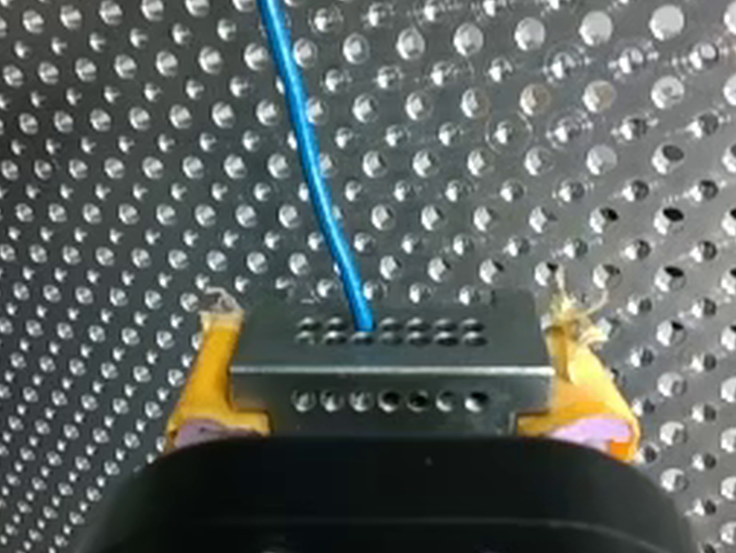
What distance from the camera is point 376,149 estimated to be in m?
0.30

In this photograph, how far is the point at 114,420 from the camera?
0.43 metres

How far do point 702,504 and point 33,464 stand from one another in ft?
1.15

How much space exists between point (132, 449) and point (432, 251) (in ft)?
0.69

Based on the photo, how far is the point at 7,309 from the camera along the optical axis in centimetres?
43.2

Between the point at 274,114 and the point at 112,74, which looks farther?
the point at 112,74

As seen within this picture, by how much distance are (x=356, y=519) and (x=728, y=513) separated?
27.2 centimetres

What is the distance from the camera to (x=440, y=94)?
28.6cm

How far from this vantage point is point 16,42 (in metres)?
0.35

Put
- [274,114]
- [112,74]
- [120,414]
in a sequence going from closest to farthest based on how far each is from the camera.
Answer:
[274,114] < [112,74] < [120,414]

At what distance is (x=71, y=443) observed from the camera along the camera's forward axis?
18.05 inches

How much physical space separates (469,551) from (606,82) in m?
0.21

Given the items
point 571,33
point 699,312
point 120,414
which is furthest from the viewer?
point 120,414

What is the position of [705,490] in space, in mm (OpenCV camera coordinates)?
(120, 76, 308)

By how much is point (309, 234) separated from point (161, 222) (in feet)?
0.23

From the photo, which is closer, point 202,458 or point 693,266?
point 202,458

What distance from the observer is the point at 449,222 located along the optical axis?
1.001ft

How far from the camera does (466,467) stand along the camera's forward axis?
84mm

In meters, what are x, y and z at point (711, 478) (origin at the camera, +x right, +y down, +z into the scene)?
(0.121, 0.072, 0.305)

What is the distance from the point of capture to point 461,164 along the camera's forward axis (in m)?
0.29

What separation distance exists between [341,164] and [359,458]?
235 mm

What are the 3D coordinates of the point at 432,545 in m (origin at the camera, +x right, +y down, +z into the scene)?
(0.006, 0.023, 0.074)

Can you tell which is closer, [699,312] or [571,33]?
[571,33]
